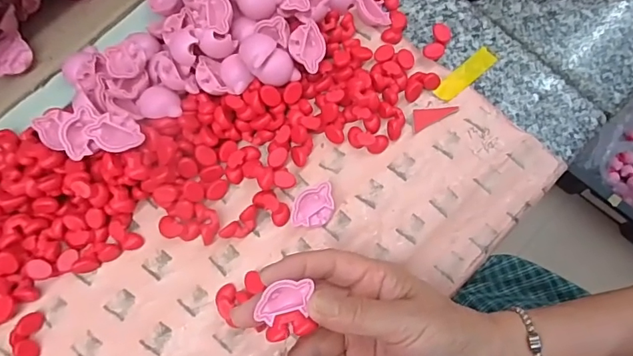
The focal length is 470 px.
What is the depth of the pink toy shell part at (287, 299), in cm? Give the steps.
Edges: (254, 308), (312, 293)
Actual size ≈ 3.6 cm
Apparent size = √((312 - 254)² + (308 - 293)²) = 60 px
Distance from the camera = focal length · actual size / apparent size = 470 · 3.6 / 60 = 28.2 cm
